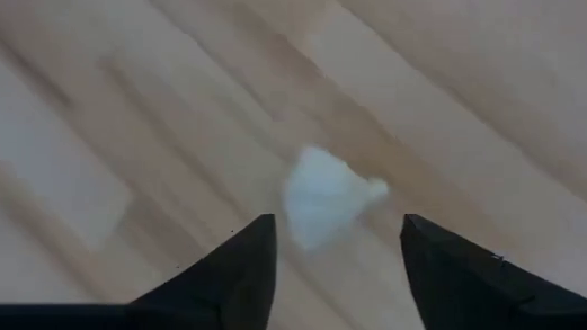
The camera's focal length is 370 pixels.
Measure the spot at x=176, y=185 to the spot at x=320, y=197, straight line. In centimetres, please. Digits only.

6.6

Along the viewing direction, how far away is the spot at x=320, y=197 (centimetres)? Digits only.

14.6

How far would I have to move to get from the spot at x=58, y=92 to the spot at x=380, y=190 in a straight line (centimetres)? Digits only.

15.7

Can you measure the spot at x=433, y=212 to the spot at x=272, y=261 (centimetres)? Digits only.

7.0

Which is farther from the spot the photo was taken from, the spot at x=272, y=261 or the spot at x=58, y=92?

spot at x=58, y=92

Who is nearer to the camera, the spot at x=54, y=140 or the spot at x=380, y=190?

spot at x=380, y=190

